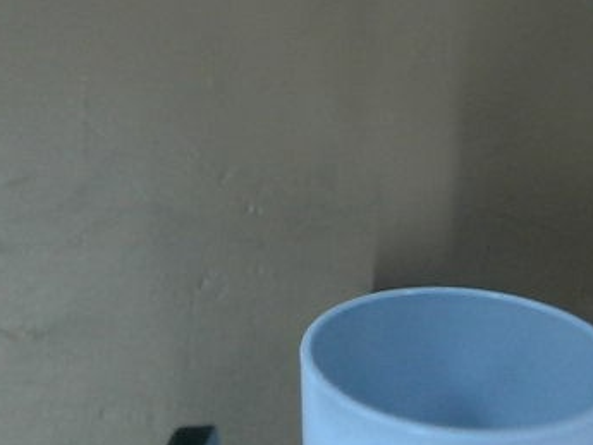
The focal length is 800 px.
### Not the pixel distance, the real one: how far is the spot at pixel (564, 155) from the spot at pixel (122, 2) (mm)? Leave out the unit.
132

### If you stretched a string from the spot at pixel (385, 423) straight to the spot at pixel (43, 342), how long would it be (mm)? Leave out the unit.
119

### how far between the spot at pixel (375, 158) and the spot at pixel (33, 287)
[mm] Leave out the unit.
104

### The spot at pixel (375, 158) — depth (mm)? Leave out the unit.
227

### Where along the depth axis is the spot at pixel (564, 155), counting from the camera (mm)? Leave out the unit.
223

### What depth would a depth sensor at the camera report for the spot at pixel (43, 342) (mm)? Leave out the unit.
243

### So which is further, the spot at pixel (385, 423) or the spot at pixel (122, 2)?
spot at pixel (122, 2)

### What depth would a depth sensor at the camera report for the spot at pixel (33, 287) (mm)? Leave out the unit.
240

